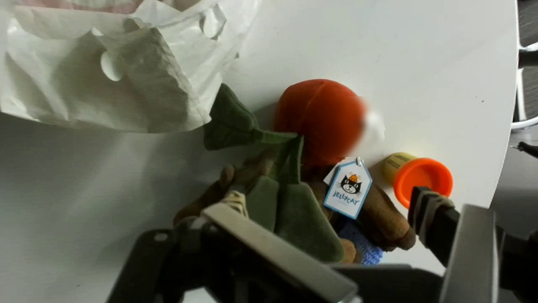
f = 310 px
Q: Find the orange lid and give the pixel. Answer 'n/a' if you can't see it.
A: column 425, row 179
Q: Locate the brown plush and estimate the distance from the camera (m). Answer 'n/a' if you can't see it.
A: column 384, row 210, 0.295 metres
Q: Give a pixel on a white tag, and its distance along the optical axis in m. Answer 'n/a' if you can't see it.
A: column 348, row 187, 0.287 metres
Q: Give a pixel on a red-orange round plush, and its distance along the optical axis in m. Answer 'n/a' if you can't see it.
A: column 319, row 113, 0.254 metres
